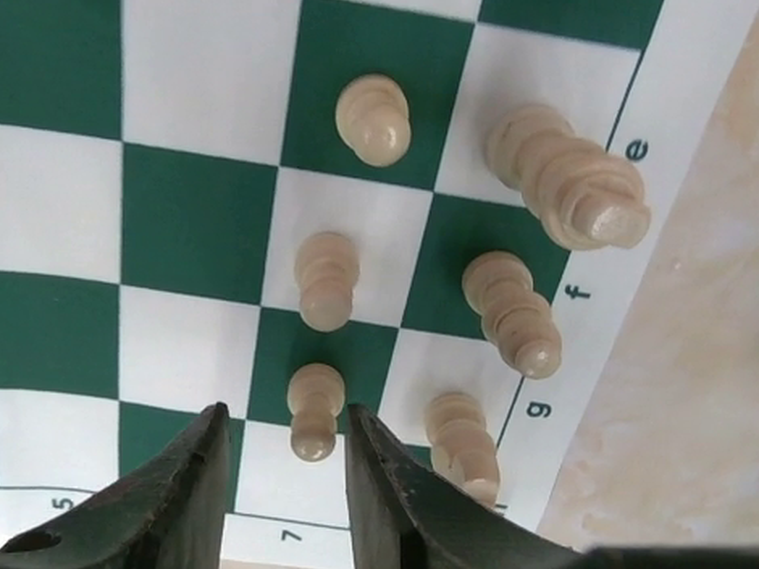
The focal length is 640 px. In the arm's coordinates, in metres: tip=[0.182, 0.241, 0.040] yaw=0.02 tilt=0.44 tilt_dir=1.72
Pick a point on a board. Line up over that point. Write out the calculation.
Board: at (89, 123)
Going straight down, the gripper lands at: (294, 367)
Offset right in the picture ~ -0.048 m
Offset up in the picture ~ 0.062 m
Picture right, in the arm's axes = (cos(yaw), sin(yaw)) = (cos(0.02), sin(0.02)) = (1.000, 0.020)
Picture up, in the arm's axes = (-sin(yaw), cos(yaw)) = (-0.020, 1.000)
Move = offset right * picture right + offset up * picture up = -0.048 * (1.000, 0.020) + 0.062 * (-0.020, 1.000) = (-0.049, 0.061) m
Target = tip + move = (0.182, 0.241) + (-0.049, 0.061) = (0.133, 0.302) m
Length of the move = sqrt((-0.049)**2 + 0.061**2) = 0.078 m
Lined up already (within 0.02 m)? 0.078 >= 0.02, so no
